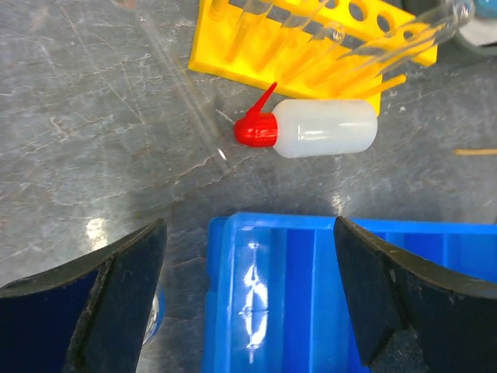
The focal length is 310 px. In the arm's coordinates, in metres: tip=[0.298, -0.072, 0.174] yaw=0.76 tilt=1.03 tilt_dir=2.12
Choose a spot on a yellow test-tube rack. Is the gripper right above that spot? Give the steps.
Yellow test-tube rack: at (231, 42)
Spot straight below the gripper: (196, 224)
Offset right in the picture ≈ 0.022 m
Offset up in the picture ≈ 0.170 m
Picture right, in the arm's axes = (cos(yaw), sin(yaw)) = (cos(0.76), sin(0.76)) = (0.725, 0.689)
Picture up, in the arm's axes = (-sin(yaw), cos(yaw)) = (-0.689, 0.725)
Move = offset right * picture right + offset up * picture up = 0.022 * (0.725, 0.689) + 0.170 * (-0.689, 0.725) = (-0.101, 0.138) m
Goal = tip + move = (0.298, -0.072) + (-0.101, 0.138) = (0.197, 0.066) m
Length of the move = sqrt((-0.101)^2 + 0.138^2) = 0.171 m
Lined up (within 0.02 m)? 0.171 >= 0.02, so no
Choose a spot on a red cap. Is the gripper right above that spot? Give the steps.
Red cap: at (256, 130)
Spot straight below the gripper: (196, 224)
Offset right in the picture ≈ 0.048 m
Offset up in the picture ≈ 0.088 m
Picture right, in the arm's axes = (cos(yaw), sin(yaw)) = (cos(0.76), sin(0.76)) = (0.725, 0.689)
Picture up, in the arm's axes = (-sin(yaw), cos(yaw)) = (-0.689, 0.725)
Move = offset right * picture right + offset up * picture up = 0.048 * (0.725, 0.689) + 0.088 * (-0.689, 0.725) = (-0.026, 0.097) m
Goal = tip + move = (0.298, -0.072) + (-0.026, 0.097) = (0.272, 0.025) m
Length of the move = sqrt((-0.026)^2 + 0.097^2) = 0.100 m
Lined up (within 0.02 m)? 0.100 >= 0.02, so no
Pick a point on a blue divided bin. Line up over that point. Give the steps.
Blue divided bin: at (276, 315)
Spot straight below the gripper: (196, 224)
Offset right in the picture ≈ 0.086 m
Offset up in the picture ≈ -0.095 m
Picture right, in the arm's axes = (cos(yaw), sin(yaw)) = (cos(0.76), sin(0.76)) = (0.725, 0.689)
Picture up, in the arm's axes = (-sin(yaw), cos(yaw)) = (-0.689, 0.725)
Move = offset right * picture right + offset up * picture up = 0.086 * (0.725, 0.689) + (-0.095) * (-0.689, 0.725) = (0.128, -0.010) m
Goal = tip + move = (0.298, -0.072) + (0.128, -0.010) = (0.426, -0.082) m
Length of the move = sqrt(0.128^2 + (-0.010)^2) = 0.128 m
Lined up already (within 0.02 m)? 0.128 >= 0.02, so no
